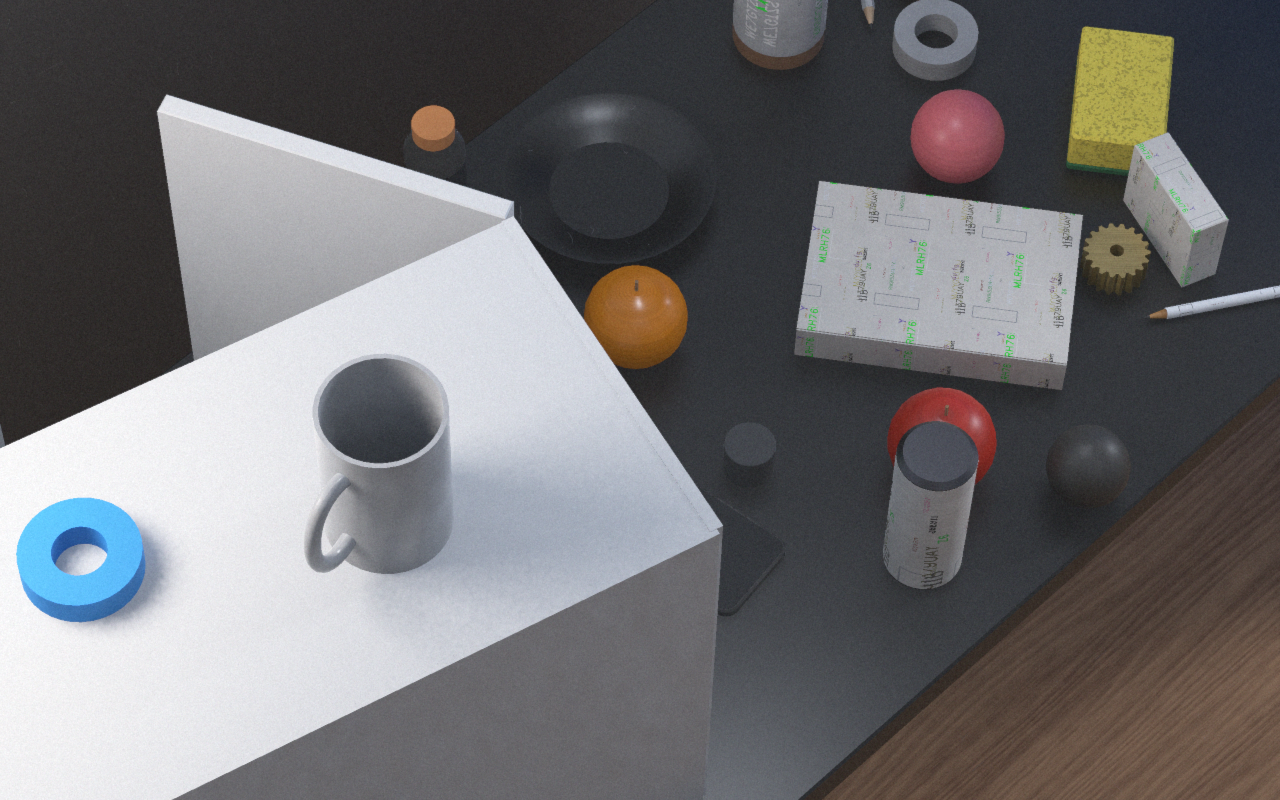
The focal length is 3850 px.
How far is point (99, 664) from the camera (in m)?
2.150
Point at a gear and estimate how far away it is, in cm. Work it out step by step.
Location: (1115, 259)
Opposite edges: (1108, 294), (1122, 224)
Apparent span = √((1122 − 1108)² + (294 − 224)²) = 71 px
Actual span ≈ 5.3 cm
Depth = focal length × actual span / apparent span = 3850 × 5.3 / 71 = 287.4 cm
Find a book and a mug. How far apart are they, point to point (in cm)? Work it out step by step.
Book: at (939, 285), depth ≈ 266.9 cm
Mug: at (381, 497), depth ≈ 211.5 cm
Gap in the image plane ≈ 37.5 cm
Depth gap = 266.9 − 211.5 = 55.4 cm
Total distance = √(gap in the image plane² + depth gap²) = √(37.5² + 55.4²) = 66.9 cm
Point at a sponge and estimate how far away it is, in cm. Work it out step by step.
Location: (1118, 97)
Opposite edges: (1113, 173), (1128, 32)
Apparent span = √((1128 − 1113)² + (173 − 32)²) = 142 px
Actual span ≈ 10.8 cm
Depth = focal length × actual span / apparent span = 3850 × 10.8 / 142 = 292.8 cm
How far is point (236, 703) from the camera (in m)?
2.138
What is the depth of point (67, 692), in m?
2.140
